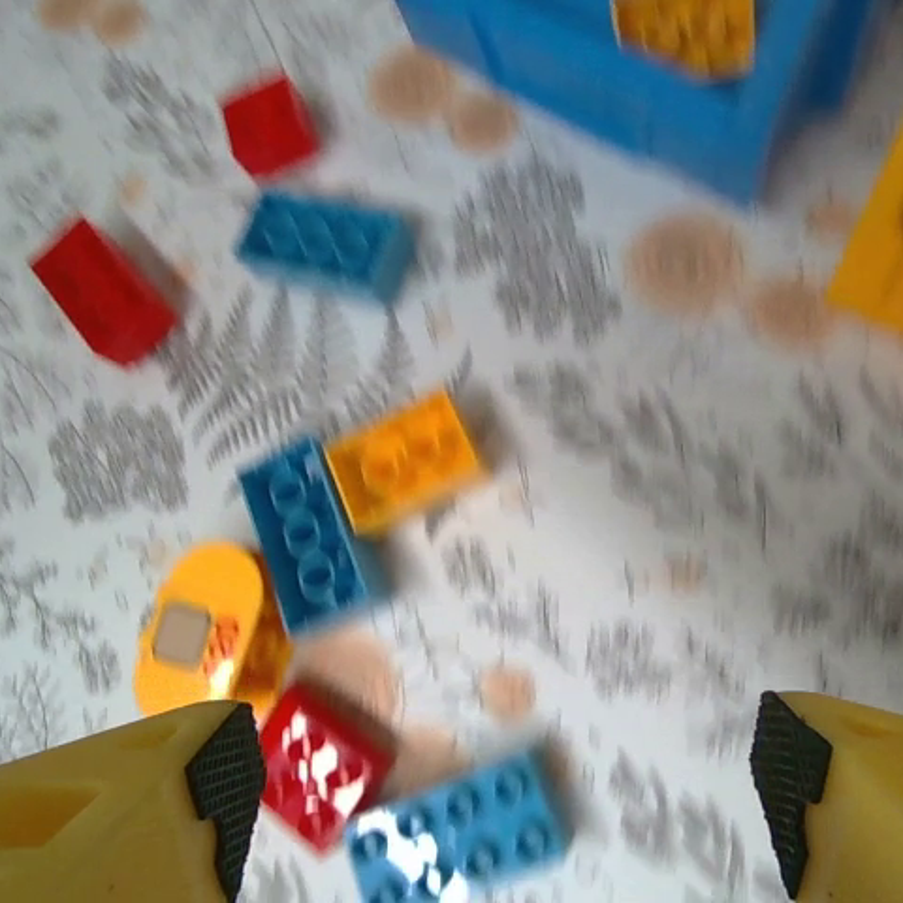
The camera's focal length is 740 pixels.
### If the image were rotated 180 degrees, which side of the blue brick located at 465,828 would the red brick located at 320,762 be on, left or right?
right

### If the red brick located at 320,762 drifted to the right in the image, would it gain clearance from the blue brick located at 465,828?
no

